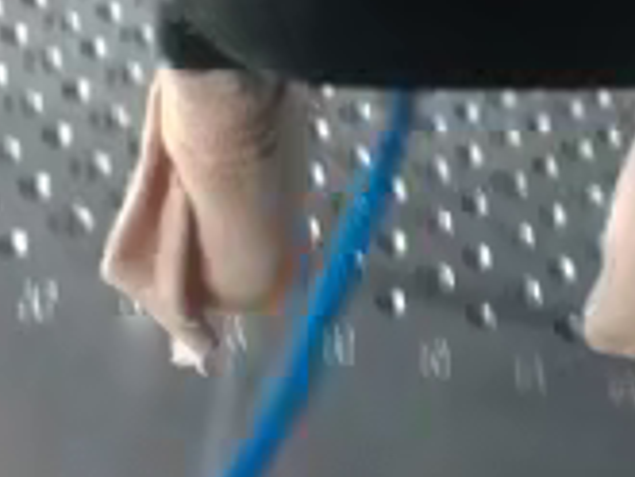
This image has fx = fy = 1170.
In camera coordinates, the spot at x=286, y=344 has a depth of 0.236 metres.
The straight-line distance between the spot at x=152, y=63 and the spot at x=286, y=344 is 0.105 metres.
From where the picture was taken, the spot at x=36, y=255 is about 0.245 metres away.
